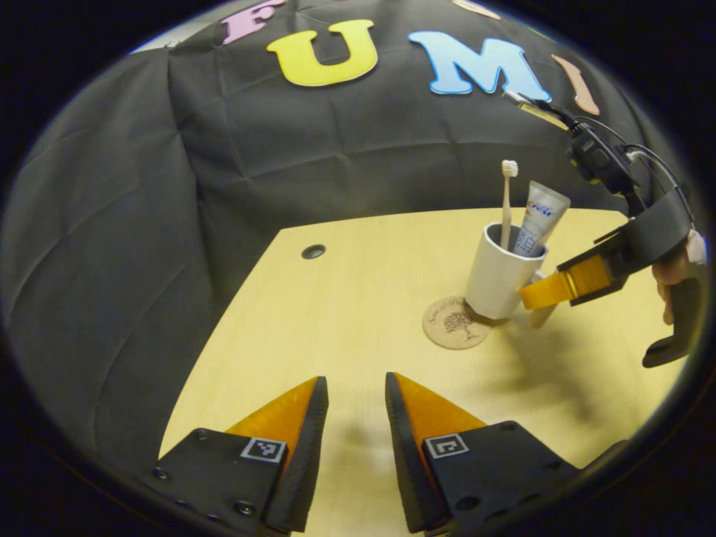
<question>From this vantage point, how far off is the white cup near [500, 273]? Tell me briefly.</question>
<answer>Roughly 8.6 inches from the viewpoint.</answer>
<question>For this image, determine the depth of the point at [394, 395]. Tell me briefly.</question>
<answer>Depth: 4.4 inches.</answer>
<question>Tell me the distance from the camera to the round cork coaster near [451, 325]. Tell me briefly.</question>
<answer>Around 11.0 inches.</answer>
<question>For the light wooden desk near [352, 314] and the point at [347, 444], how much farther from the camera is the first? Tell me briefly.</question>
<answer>by 6.2 inches</answer>
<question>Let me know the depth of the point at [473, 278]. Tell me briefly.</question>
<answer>About 10.3 inches from the camera.</answer>
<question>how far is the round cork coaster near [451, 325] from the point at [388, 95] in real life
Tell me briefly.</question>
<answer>I get 27.5 inches.</answer>
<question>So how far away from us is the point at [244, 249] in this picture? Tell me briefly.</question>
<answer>It's roughly 35.6 inches from the lens.</answer>
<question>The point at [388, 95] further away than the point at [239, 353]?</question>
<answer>yes</answer>
